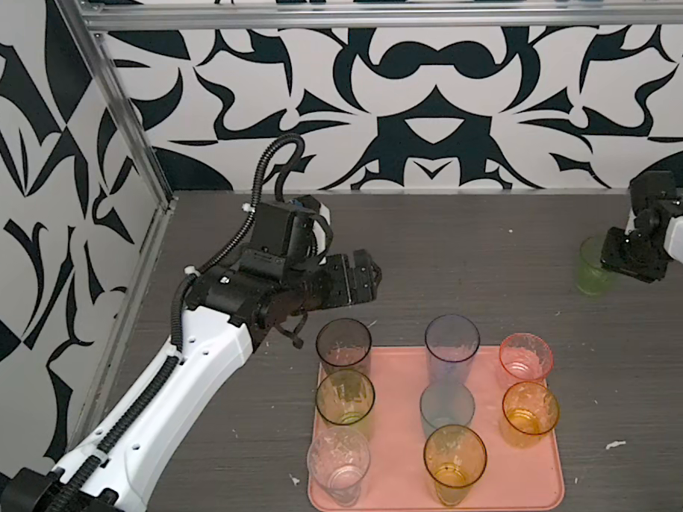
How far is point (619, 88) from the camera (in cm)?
109.8
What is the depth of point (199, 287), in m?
0.549
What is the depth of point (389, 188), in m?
1.277
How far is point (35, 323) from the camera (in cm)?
86.8
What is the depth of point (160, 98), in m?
1.104
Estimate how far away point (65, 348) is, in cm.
94.3
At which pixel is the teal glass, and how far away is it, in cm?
(440, 405), 87.2 cm
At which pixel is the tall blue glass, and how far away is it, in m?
(450, 340), 0.860 m
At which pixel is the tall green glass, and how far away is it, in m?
(342, 391), 0.850 m
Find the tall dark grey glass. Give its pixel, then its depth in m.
(340, 341), 0.861 m
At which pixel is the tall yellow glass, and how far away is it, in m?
(451, 465), 0.852 m
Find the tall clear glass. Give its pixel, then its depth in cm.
(340, 466), 85.1 cm
